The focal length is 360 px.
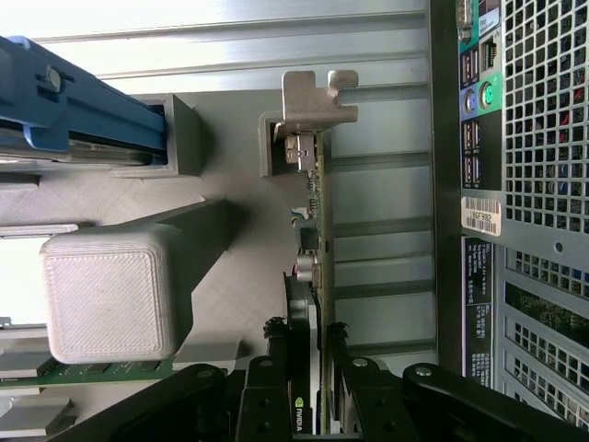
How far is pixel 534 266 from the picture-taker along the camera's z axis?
0.180 metres

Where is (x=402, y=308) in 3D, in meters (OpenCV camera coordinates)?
(0.071, 0.054, 0.233)

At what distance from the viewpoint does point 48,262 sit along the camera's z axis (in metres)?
0.077

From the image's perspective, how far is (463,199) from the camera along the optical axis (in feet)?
0.671

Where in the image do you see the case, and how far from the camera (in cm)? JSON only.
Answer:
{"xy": [543, 121], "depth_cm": 14.1}

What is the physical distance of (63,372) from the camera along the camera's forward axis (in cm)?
21.0

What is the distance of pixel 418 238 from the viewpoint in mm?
227

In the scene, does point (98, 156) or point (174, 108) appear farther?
point (174, 108)

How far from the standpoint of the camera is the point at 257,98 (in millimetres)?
210

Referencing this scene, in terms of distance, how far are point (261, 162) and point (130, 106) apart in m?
0.064

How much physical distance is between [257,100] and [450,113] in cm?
10.9

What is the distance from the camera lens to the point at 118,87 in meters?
0.211

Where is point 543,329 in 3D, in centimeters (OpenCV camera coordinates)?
(12.3, 5.1, 17.6)

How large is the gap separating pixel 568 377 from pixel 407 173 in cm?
12.9

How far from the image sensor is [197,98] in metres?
0.209

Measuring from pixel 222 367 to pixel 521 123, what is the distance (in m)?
0.191

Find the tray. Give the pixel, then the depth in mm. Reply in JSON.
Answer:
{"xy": [235, 295], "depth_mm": 225}

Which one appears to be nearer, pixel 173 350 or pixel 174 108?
pixel 173 350

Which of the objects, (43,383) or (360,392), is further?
(43,383)
